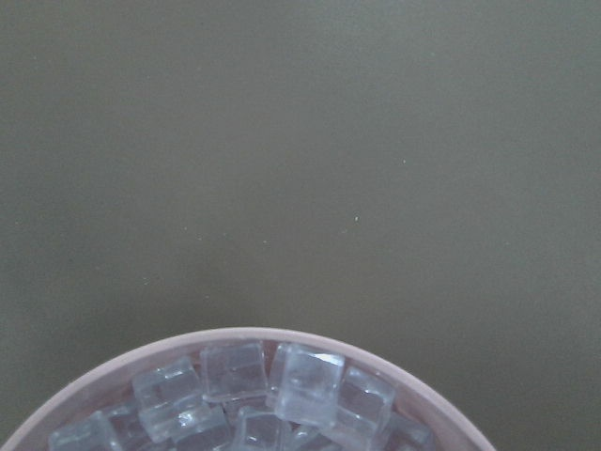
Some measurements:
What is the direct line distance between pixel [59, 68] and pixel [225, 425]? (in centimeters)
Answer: ~22.4 cm
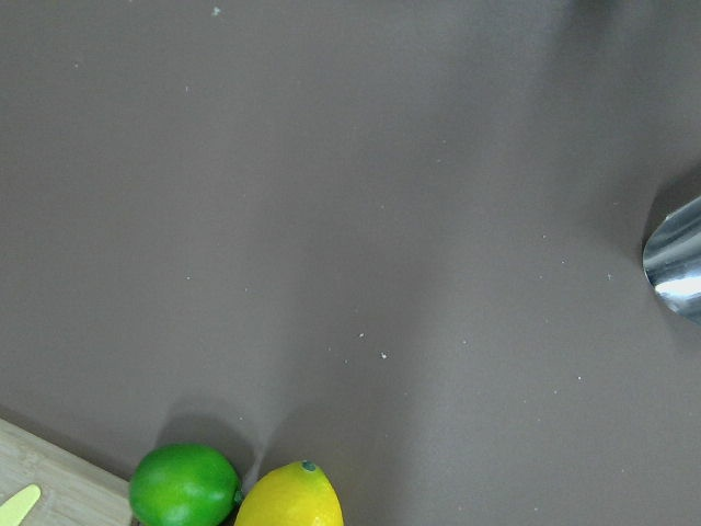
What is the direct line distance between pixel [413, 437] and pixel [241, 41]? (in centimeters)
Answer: ~27.7 cm
